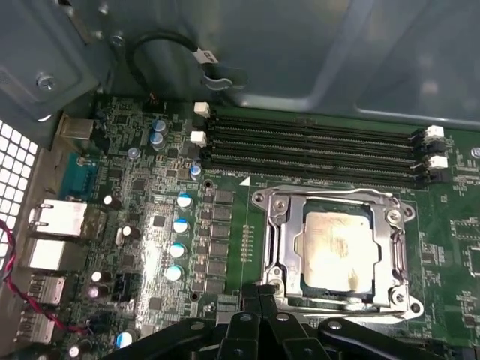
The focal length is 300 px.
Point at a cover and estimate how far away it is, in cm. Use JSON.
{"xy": [394, 247], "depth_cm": 17.4}
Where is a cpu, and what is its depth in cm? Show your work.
Position in the image: (338, 250)
Endpoints: (298, 248), (378, 256)
Size in the image = √((378 - 298)² + (256 - 248)²) = 80 px
Physical size ≈ 4.7 cm
Depth = focal length · physical size / size in the image = 300 · 4.7 / 80 = 17.6 cm
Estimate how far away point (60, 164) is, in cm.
16.6
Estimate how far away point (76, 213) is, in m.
0.148
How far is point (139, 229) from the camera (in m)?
0.176
